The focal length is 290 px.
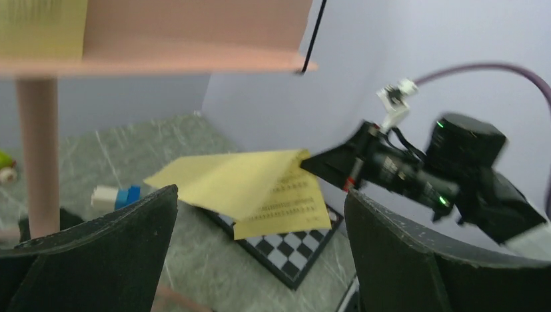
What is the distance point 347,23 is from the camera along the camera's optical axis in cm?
67.7

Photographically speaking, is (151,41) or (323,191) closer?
(151,41)

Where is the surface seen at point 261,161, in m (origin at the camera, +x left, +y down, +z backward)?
(0.021, 0.009, -0.433)

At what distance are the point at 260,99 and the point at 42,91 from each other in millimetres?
727

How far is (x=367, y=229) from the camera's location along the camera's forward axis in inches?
4.40

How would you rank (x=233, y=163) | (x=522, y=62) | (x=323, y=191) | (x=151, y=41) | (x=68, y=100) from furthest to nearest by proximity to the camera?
1. (x=323, y=191)
2. (x=68, y=100)
3. (x=522, y=62)
4. (x=233, y=163)
5. (x=151, y=41)

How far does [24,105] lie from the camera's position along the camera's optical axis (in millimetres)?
157

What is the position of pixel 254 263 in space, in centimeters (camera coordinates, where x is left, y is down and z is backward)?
(4.5, 22.8, -60.5)

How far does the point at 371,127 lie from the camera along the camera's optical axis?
385 millimetres

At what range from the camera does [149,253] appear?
0.114m

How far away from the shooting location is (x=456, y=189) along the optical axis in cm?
34.6

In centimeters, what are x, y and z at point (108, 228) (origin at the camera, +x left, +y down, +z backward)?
(5.2, 2.2, -8.8)

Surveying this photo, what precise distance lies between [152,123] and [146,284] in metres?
0.803

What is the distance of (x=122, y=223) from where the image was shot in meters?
0.094

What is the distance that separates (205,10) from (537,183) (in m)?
0.697

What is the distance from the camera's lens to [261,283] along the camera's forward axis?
57.6 centimetres

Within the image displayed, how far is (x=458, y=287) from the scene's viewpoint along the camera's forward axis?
5.8 cm

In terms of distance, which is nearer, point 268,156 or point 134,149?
point 268,156

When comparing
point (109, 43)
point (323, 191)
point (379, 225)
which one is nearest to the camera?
point (379, 225)

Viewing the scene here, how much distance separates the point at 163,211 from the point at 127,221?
0.032 m

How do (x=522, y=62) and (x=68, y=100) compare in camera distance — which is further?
(x=68, y=100)

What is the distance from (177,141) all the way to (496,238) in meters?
0.741

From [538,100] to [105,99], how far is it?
914 millimetres
